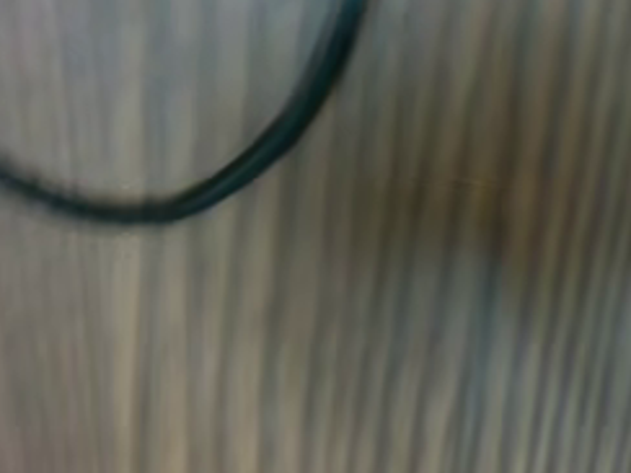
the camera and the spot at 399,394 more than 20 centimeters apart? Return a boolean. false
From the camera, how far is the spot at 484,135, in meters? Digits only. 0.153
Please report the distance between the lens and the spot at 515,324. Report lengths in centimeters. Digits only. 16.2
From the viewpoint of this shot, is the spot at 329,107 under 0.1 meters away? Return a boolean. false
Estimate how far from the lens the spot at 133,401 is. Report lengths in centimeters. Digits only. 18.9
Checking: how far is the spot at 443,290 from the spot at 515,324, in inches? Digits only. 0.6
